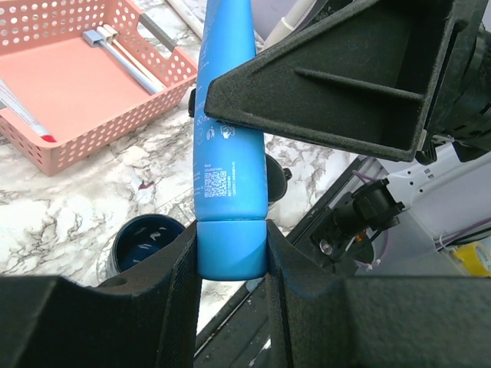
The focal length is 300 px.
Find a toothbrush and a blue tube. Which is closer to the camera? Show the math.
Toothbrush: pixel (113, 34), depth ≈ 53.1 cm
Blue tube: pixel (229, 165), depth ≈ 11.5 cm
Compare the depths: 11.5 < 53.1
Answer: blue tube
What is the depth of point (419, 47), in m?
0.115
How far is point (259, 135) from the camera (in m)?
0.123
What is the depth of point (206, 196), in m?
0.116
